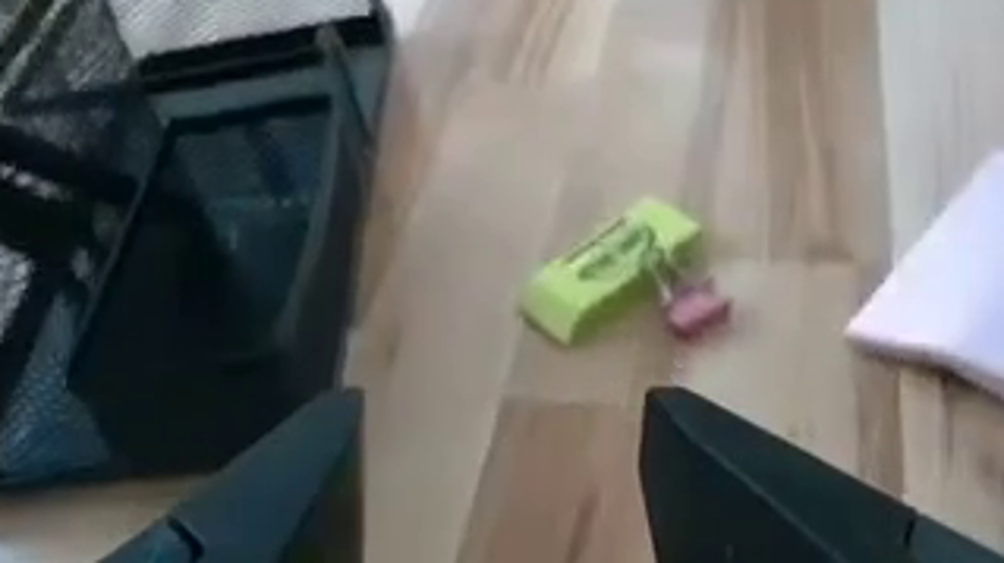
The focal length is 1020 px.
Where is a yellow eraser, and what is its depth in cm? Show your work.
Location: (590, 281)
Endpoints: (532, 325), (689, 214)
Apparent span = √((689 - 532)² + (325 - 214)²) = 192 px
Real span ≈ 5.1 cm
Distance = focal length × real span / apparent span = 1020 × 5.1 / 192 = 27.1 cm
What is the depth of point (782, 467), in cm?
8.5
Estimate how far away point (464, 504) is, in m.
0.228
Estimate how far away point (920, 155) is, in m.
0.275
